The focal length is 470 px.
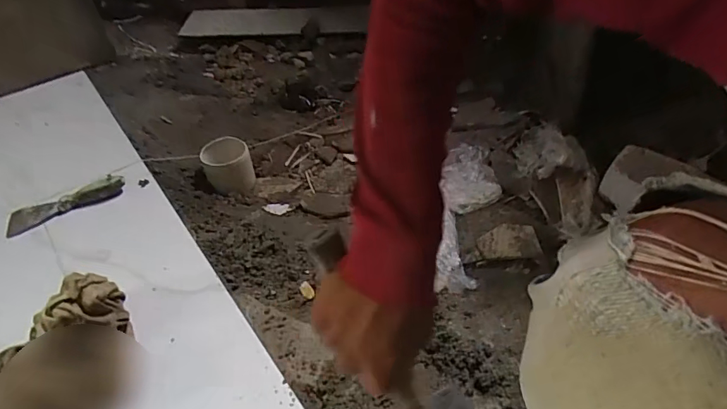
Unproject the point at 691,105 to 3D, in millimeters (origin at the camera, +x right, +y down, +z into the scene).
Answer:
(652, -196, 940)

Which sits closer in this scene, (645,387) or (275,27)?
(645,387)

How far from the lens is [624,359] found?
0.526 feet

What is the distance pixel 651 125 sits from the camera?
96.4cm

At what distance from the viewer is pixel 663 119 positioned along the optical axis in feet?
3.139

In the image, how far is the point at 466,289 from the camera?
71.2 centimetres

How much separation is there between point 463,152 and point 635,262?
0.788 m

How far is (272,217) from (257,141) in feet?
0.927

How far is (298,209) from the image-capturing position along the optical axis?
0.911m

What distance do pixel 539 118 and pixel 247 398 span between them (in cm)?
79.5

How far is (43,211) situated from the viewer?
0.807 meters

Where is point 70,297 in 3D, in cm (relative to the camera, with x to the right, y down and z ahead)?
(-35.6, 11.2, 57.5)

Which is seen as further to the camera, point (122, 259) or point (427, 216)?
point (122, 259)

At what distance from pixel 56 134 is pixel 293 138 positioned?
1.663 ft

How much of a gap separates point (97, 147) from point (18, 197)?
17.9cm

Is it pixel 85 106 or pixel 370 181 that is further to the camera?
pixel 85 106

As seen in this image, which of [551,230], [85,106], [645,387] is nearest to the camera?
[645,387]

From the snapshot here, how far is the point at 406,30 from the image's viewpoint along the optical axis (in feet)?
0.974

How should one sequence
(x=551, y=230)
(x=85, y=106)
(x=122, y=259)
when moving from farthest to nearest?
(x=85, y=106) → (x=551, y=230) → (x=122, y=259)

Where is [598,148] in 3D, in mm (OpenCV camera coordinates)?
(500, -119, 1009)

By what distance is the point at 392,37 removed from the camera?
0.298m

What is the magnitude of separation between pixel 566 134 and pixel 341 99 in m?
0.573

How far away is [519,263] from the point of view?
0.752 metres
